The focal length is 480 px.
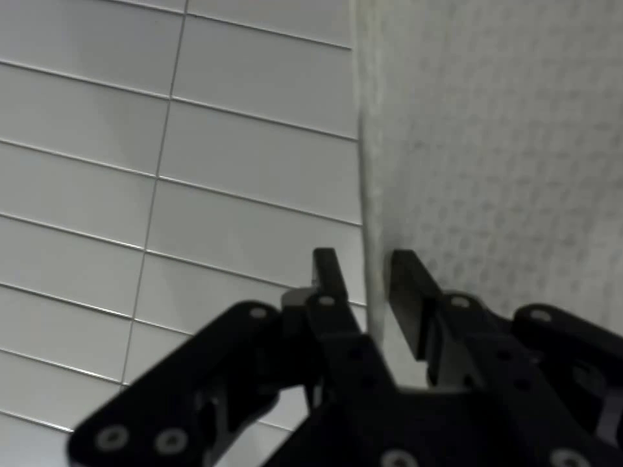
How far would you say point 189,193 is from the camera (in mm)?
433

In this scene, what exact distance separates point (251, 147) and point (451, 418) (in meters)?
0.358

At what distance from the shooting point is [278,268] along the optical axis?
1.445ft

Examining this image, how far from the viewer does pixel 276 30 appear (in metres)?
0.402

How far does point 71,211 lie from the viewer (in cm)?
44.5

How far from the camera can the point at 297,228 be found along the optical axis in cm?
43.2

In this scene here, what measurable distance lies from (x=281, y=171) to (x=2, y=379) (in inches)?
14.67

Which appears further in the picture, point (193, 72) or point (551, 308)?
point (193, 72)

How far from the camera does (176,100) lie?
1.378ft

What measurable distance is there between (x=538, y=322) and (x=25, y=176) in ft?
1.537

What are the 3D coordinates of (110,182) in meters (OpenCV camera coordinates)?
(-0.189, -0.048, 0.437)

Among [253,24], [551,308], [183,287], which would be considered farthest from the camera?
[183,287]

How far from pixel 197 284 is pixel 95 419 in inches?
14.67

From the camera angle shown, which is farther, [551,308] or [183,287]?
[183,287]

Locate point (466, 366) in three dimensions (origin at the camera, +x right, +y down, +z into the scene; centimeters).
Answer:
(3.2, 2.8, 10.2)

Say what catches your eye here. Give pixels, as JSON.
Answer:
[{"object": "curtain", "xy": [545, 129]}]

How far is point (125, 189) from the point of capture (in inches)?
17.21

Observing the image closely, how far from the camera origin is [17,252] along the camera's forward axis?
458 mm
